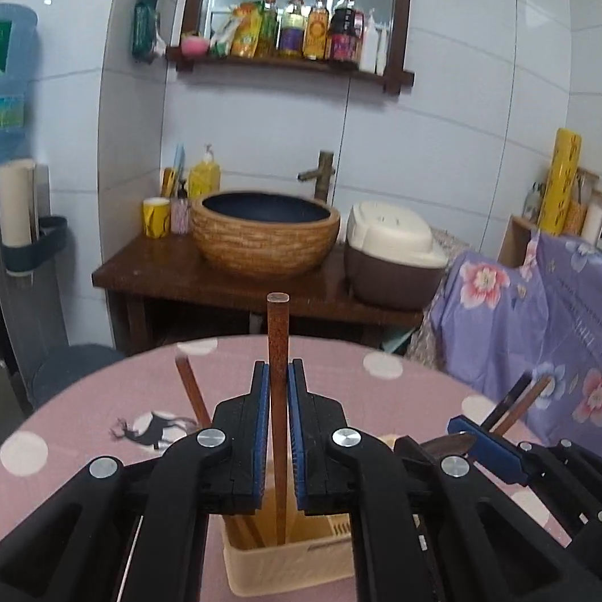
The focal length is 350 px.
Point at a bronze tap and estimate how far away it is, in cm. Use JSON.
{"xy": [321, 173], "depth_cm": 100.2}
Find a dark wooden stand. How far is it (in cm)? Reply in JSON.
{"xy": [221, 281], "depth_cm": 80.2}
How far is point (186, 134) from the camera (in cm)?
105.8
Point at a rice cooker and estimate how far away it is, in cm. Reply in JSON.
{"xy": [392, 253], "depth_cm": 68.1}
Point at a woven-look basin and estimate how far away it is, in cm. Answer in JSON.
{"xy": [267, 233], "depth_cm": 73.9}
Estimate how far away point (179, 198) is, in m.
1.02
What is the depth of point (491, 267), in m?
0.75
